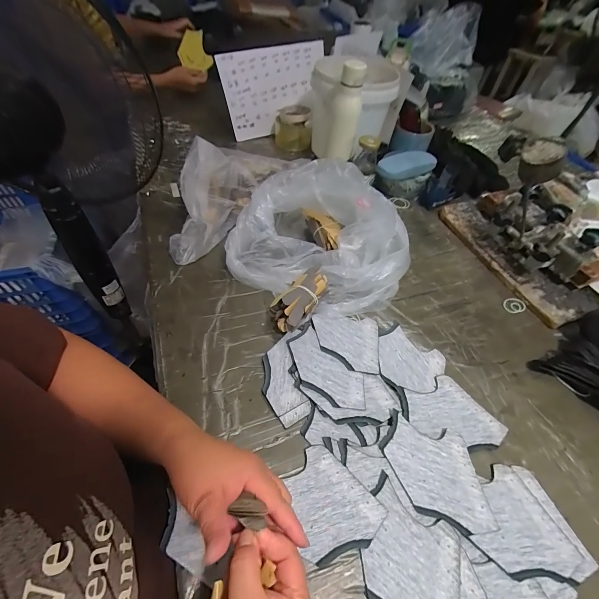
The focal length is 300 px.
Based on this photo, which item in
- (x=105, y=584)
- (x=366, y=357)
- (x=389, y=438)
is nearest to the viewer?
(x=105, y=584)

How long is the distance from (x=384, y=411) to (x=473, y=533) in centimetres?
14.8

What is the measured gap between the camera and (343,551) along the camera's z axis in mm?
307

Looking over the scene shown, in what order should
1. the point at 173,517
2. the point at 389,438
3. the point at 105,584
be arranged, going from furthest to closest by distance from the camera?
the point at 389,438 → the point at 173,517 → the point at 105,584

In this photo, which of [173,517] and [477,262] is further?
[477,262]

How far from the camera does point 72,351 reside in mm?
328

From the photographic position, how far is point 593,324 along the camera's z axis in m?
0.482

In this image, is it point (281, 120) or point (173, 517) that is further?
point (281, 120)

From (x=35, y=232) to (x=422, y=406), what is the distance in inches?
57.25

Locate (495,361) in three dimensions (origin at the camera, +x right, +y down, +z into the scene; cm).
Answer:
(31.3, 9.9, 47.1)

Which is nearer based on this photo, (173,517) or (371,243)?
(173,517)

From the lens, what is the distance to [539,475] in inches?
14.69

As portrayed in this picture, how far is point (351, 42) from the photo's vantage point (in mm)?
816

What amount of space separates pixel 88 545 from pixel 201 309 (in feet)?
1.042

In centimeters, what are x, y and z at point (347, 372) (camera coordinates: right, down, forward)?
(6.9, 10.5, 42.6)

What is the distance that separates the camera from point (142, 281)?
28.43 inches

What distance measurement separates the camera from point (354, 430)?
15.16 inches

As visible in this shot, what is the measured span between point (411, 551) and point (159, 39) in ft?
5.216

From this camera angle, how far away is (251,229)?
1.642 ft

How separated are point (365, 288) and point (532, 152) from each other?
11.45 inches

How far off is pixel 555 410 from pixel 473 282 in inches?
9.79

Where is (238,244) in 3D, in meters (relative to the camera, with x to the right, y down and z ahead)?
(-0.106, -0.096, 0.516)

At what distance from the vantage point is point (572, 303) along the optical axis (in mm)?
544
